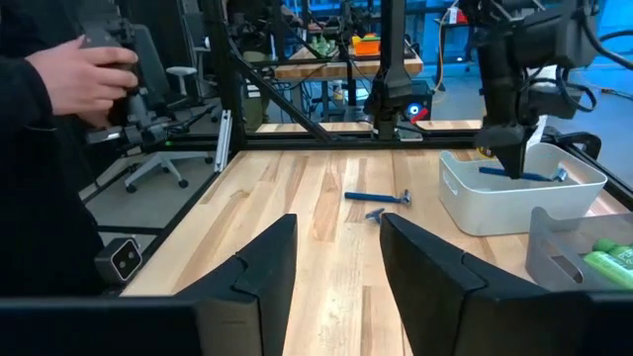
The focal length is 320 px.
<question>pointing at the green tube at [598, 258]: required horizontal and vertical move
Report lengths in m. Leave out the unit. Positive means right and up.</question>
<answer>+0.323, -0.167</answer>
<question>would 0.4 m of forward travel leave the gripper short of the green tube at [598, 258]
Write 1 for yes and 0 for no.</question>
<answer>0</answer>
